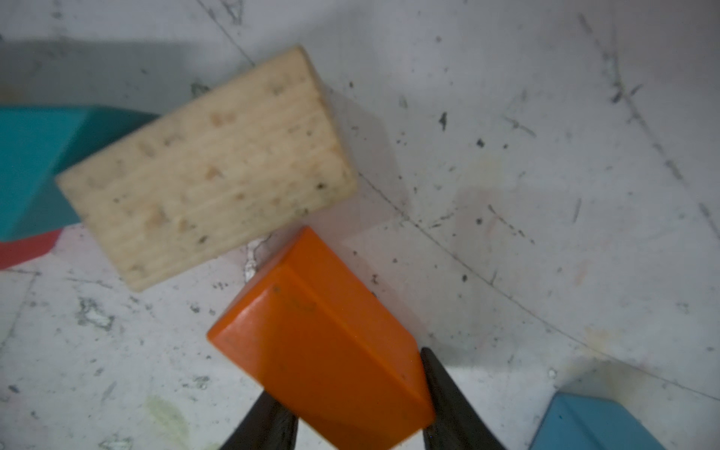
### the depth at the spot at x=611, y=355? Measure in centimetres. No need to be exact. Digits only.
10

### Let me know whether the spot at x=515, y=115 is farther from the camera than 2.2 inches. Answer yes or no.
Yes

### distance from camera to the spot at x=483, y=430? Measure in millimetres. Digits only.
60

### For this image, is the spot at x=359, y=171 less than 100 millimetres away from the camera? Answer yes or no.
Yes

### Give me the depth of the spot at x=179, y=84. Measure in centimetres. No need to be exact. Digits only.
8

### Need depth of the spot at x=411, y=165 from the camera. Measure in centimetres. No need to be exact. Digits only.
8

